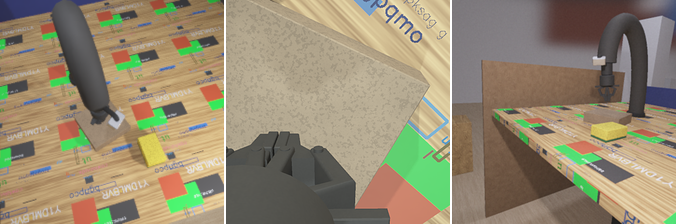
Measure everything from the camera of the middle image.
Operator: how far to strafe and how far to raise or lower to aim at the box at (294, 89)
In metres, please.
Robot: Correction is 0.004 metres to the right and 0.021 metres up.
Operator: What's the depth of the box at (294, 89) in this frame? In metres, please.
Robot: About 0.196 metres from the camera.
